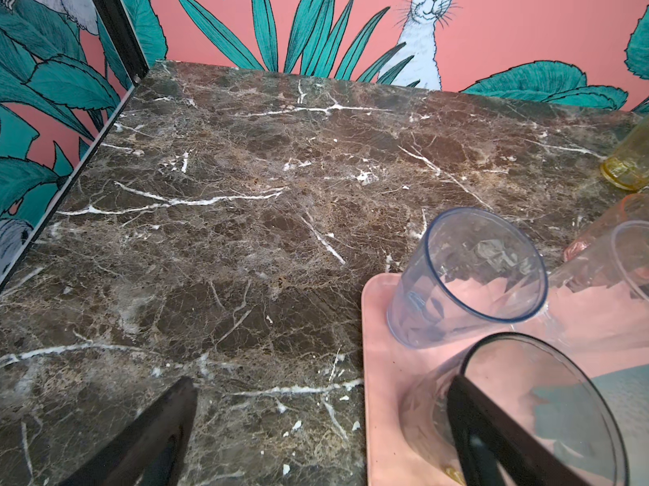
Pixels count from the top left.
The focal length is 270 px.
In this image, the depth of the spot at x=414, y=226 is roughly 378 millimeters.
In this image, the depth of the spot at x=97, y=73 is roughly 454 millimeters.
As the crow flies, the spot at x=139, y=285 to the spot at x=577, y=43 is 785 millimeters.
In this image, the depth of the spot at x=577, y=43 is roughly 492 millimeters.
In camera coordinates, the spot at x=139, y=285 has a depth of 303 millimeters.
